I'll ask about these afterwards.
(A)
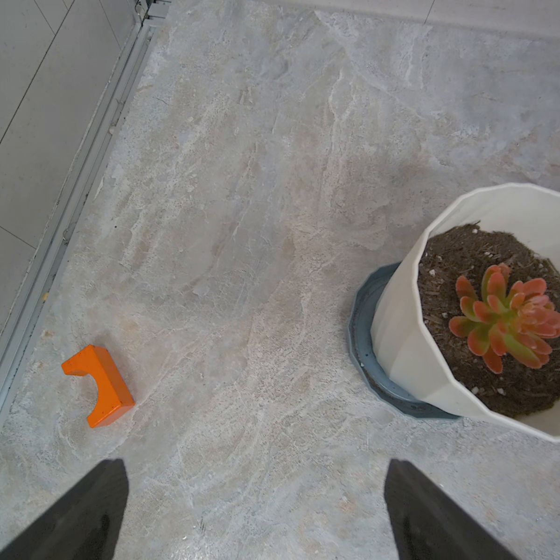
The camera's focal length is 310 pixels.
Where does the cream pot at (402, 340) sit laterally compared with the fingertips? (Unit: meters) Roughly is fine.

0.09 m to the right

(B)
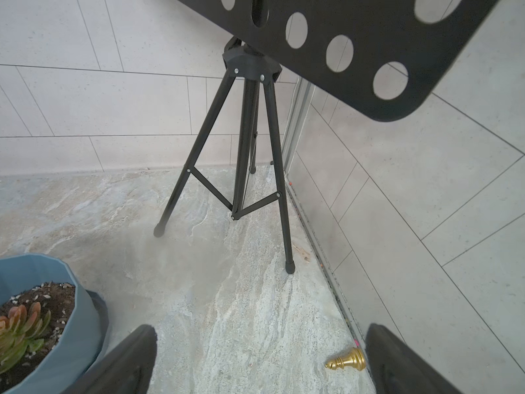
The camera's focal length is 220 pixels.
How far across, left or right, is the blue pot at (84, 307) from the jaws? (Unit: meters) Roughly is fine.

0.20 m to the left

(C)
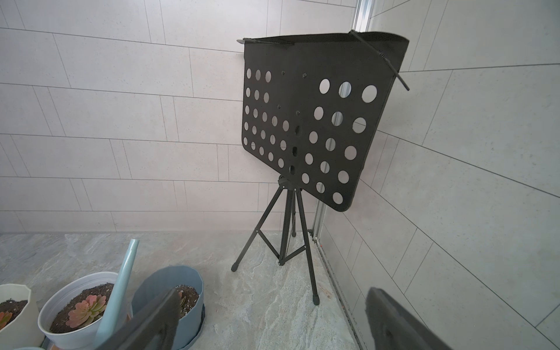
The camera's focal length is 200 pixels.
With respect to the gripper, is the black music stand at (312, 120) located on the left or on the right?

right

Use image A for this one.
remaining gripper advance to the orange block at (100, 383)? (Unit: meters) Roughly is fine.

about 0.14 m

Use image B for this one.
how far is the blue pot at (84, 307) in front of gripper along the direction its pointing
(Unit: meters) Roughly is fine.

about 0.11 m

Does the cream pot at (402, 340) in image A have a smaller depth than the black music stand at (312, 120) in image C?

yes

